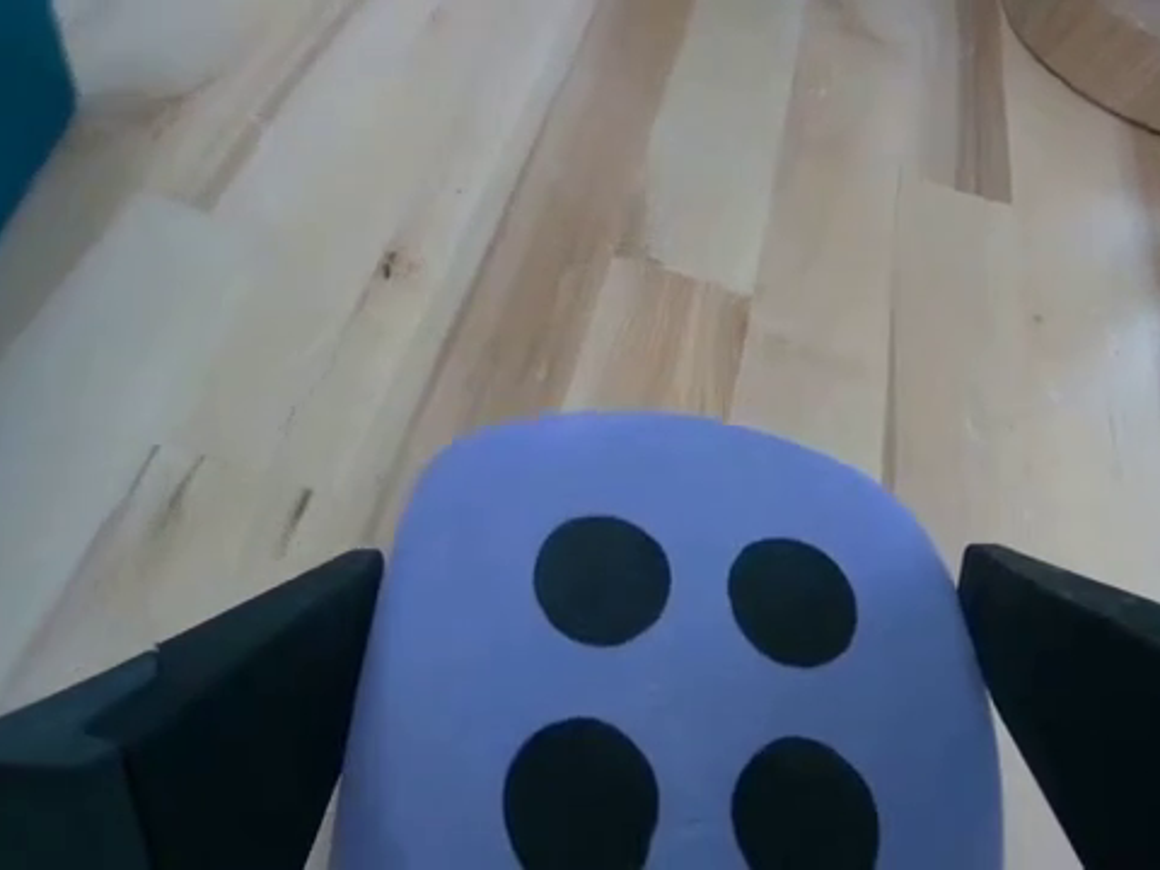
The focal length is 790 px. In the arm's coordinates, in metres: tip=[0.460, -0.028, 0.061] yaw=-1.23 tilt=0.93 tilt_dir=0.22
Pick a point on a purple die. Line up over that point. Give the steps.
Purple die: at (673, 687)
Spot straight below the gripper: (684, 578)
Gap right in the image ≈ -0.004 m
Gap up in the image ≈ -0.019 m
Image right, in the arm's axes = (cos(yaw), sin(yaw)) = (cos(-1.23), sin(-1.23)) = (0.334, -0.942)
Image up, in the arm's axes = (-sin(yaw), cos(yaw)) = (0.942, 0.334)
Move = gap right × image right + gap up × image up = -0.004 × (0.334, -0.942) + (-0.019) × (0.942, 0.334) = (-0.019, -0.003) m
Target = tip + move = (0.460, -0.028) + (-0.019, -0.003) = (0.441, -0.031) m
Distance to move = √((-0.019)² + (-0.003)²) = 0.019 m
Lined up to begin with (within 0.02 m)? 0.019 < 0.02, so yes
